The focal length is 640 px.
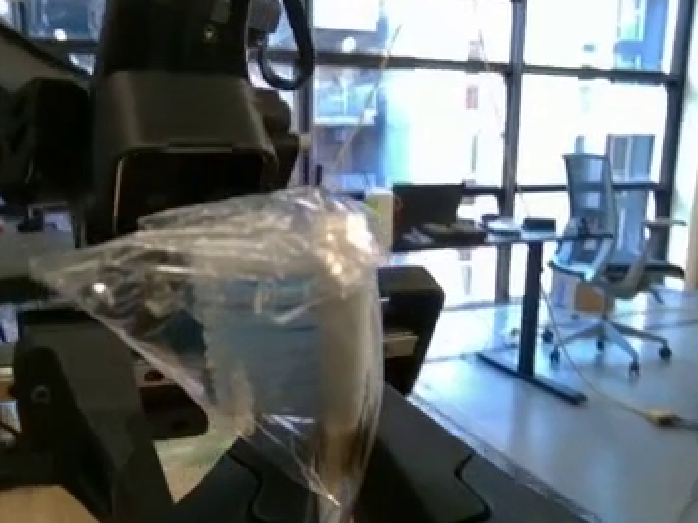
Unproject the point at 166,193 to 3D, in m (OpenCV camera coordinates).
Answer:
(-0.056, -0.021, 0.189)

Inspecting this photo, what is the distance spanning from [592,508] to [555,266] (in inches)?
66.95

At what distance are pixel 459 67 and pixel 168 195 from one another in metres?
4.290

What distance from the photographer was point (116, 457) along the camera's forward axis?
0.152 meters

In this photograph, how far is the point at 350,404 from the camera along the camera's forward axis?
8.1 cm

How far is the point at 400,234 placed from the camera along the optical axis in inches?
105.61

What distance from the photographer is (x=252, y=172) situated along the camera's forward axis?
7.58 inches

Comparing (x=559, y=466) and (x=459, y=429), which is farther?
(x=459, y=429)

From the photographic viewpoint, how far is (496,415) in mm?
2944

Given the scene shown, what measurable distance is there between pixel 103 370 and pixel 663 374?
12.359 feet

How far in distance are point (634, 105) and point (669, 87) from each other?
13.38 inches

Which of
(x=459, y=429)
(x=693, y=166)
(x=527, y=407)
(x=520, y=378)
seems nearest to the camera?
(x=459, y=429)

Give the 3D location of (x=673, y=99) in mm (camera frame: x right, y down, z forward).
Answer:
(2293, -1150, 4839)

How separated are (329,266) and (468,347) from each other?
12.526 ft

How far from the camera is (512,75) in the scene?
4.368 meters

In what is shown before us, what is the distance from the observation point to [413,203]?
2.733 meters

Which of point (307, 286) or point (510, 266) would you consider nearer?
point (307, 286)

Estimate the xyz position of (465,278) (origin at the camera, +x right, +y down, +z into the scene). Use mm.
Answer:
(747, 115, 4277)

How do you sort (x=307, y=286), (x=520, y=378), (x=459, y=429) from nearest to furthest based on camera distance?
1. (x=307, y=286)
2. (x=459, y=429)
3. (x=520, y=378)

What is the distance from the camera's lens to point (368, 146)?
4.067m

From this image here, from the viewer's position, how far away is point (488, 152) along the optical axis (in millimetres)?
4371

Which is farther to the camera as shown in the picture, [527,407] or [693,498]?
[527,407]

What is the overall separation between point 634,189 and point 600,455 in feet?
9.119
